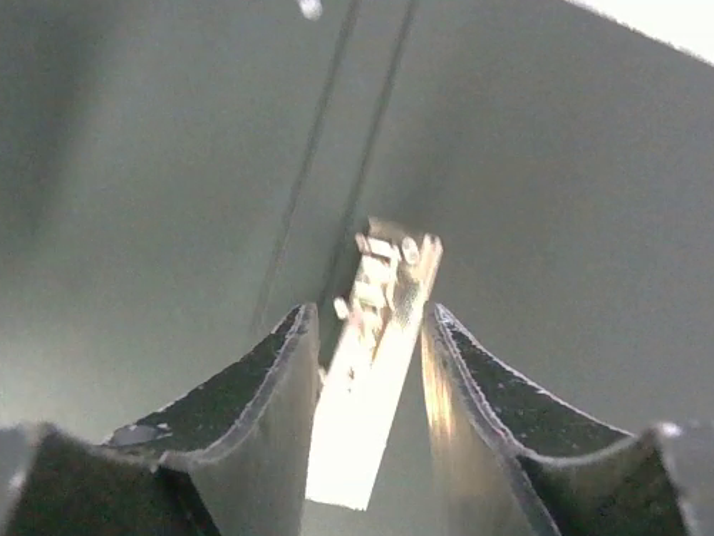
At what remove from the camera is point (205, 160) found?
0.682 feet

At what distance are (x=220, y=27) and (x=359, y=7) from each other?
49mm

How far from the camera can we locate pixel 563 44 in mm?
231

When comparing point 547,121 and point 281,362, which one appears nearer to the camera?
point 281,362

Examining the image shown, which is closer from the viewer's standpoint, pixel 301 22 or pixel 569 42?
pixel 301 22

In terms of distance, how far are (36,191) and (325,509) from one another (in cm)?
14.7

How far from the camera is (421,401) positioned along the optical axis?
0.230 m

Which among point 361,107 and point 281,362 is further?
point 361,107

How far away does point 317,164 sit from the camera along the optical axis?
0.707 ft

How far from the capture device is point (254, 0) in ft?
0.679

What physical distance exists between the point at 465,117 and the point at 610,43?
6.8 centimetres

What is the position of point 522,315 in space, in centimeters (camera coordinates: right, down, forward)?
(6.4, 1.8, 23.6)

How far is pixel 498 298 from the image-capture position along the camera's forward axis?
233 mm

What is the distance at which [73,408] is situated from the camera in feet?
0.676

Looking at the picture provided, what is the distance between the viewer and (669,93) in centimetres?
24.2

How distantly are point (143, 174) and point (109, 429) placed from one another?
8.6 cm

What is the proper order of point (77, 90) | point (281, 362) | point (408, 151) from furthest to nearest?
point (408, 151), point (77, 90), point (281, 362)

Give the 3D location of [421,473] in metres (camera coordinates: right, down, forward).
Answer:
(0.024, 0.077, 0.232)

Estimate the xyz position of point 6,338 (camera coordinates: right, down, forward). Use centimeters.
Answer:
(-11.2, 2.2, 20.0)

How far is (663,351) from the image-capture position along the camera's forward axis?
250mm

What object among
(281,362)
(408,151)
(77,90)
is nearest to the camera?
(281,362)

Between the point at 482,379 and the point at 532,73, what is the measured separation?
16.9 cm

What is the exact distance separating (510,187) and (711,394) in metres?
0.128
